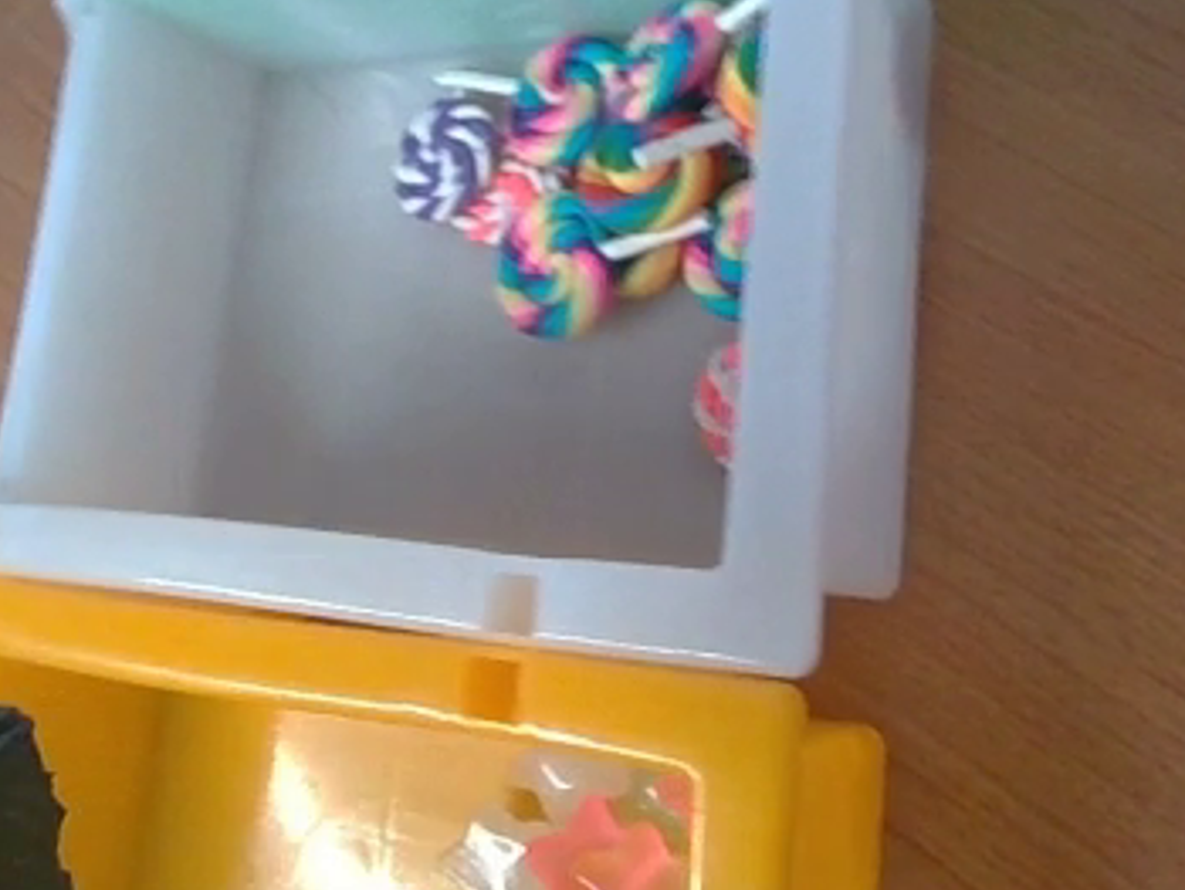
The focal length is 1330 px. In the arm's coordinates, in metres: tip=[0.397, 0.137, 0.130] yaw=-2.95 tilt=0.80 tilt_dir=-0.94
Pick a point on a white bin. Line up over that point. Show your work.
White bin: pixel (414, 563)
Spot straight below the gripper: (983, 748)
Gap right in the picture ≈ -0.051 m
Gap up in the picture ≈ 0.022 m
Picture right, in the arm's axes = (cos(yaw), sin(yaw)) = (cos(-2.95), sin(-2.95)) = (-0.982, -0.190)
Picture up, in the arm's axes = (-sin(yaw), cos(yaw)) = (0.190, -0.982)
Move = gap right × picture right + gap up × picture up = -0.051 × (-0.982, -0.190) + 0.022 × (0.190, -0.982) = (0.054, -0.012) m
Goal = tip + move = (0.397, 0.137) + (0.054, -0.012) = (0.451, 0.125) m
Distance to move = √(0.054² + (-0.012)²) = 0.055 m
Lined up before the move (within 0.02 m)? 0.055 ≥ 0.02, so no
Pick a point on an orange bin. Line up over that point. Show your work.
Orange bin: pixel (834, 881)
Spot straight below the gripper: (983, 748)
Gap right in the picture ≈ -0.016 m
Gap up in the picture ≈ -0.017 m
Picture right, in the arm's axes = (cos(yaw), sin(yaw)) = (cos(-2.95), sin(-2.95)) = (-0.982, -0.190)
Picture up, in the arm's axes = (-sin(yaw), cos(yaw)) = (0.190, -0.982)
Move = gap right × picture right + gap up × picture up = -0.016 × (-0.982, -0.190) + (-0.017) × (0.190, -0.982) = (0.012, 0.020) m
Goal = tip + move = (0.397, 0.137) + (0.012, 0.020) = (0.409, 0.157) m
Distance to move = √(0.012² + 0.020²) = 0.023 m
Lined up before the move (within 0.02 m)? 0.023 ≥ 0.02, so no
